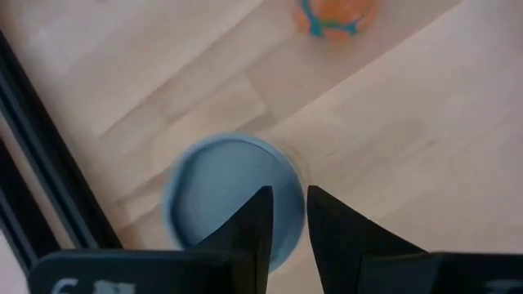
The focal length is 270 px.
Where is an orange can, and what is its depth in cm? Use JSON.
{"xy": [335, 15], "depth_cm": 18.4}
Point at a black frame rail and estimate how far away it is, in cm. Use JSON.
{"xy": [51, 195], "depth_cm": 20.4}
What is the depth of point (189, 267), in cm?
3.5
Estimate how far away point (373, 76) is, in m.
0.18
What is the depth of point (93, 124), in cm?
21.6
